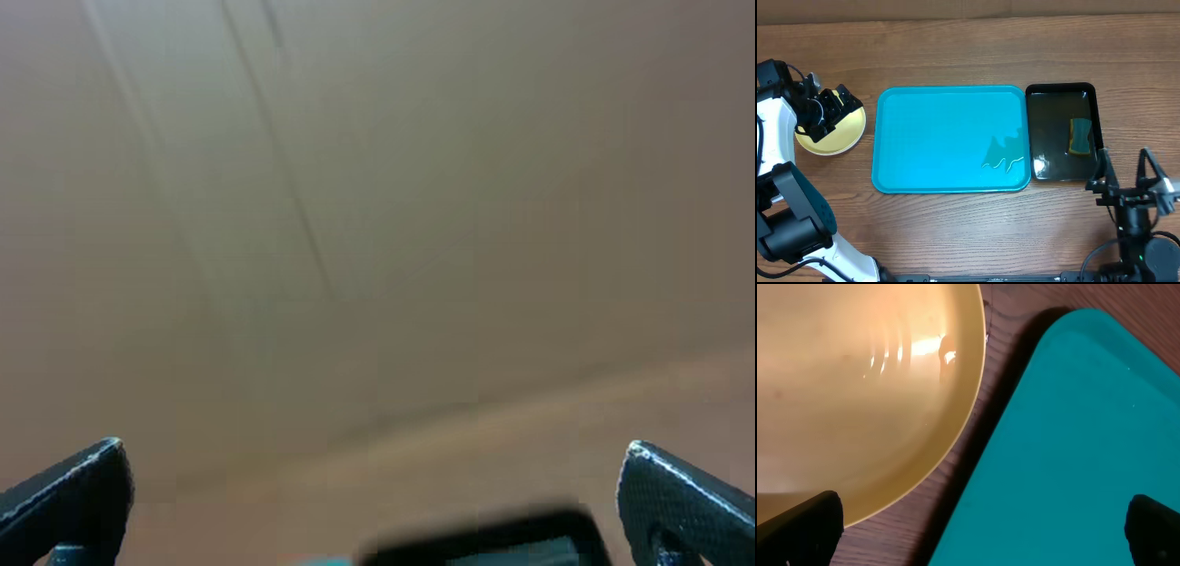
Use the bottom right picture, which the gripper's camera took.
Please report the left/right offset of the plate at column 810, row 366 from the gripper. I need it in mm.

Left by 88 mm

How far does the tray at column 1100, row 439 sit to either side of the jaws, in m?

Right by 0.103 m

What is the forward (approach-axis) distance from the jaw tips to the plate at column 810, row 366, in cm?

7.1 cm

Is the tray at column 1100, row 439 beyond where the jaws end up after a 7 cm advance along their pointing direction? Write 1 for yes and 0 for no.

1

